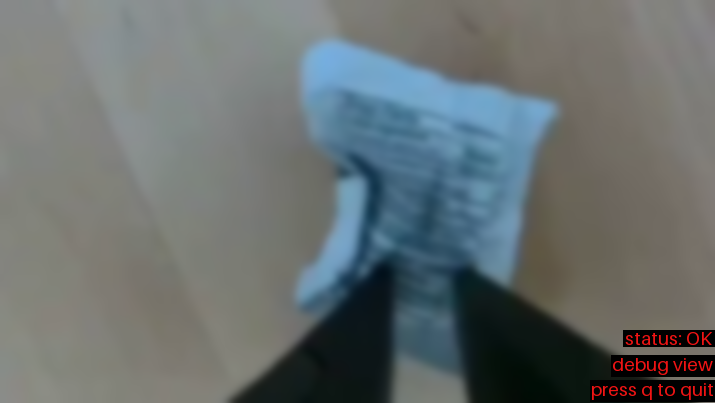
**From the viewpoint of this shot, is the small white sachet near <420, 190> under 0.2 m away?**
yes

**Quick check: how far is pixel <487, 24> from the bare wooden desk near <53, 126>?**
0.079 m

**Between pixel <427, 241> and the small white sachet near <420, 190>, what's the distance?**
0.009 m

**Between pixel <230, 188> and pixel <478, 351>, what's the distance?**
0.051 m

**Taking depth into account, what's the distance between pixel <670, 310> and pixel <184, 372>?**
0.090 m

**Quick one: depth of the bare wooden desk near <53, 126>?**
0.106 m

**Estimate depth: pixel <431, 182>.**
0.095 m

